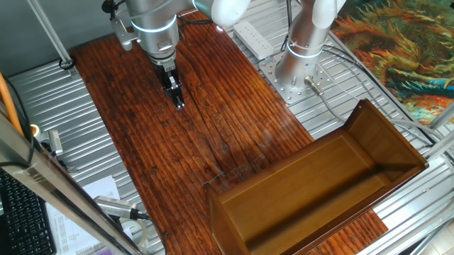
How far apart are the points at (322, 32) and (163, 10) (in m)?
0.557
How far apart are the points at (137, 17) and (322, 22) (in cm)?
56.3
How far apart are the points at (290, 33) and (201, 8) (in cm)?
49.2
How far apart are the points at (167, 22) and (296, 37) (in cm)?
50.6
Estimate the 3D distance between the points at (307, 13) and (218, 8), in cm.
42.5
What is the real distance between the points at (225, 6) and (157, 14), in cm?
14.6
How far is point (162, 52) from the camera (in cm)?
77.1
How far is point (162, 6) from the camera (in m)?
0.665
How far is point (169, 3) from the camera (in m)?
0.671
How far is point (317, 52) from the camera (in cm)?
110.5
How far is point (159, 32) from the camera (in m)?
0.721
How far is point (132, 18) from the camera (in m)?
0.697
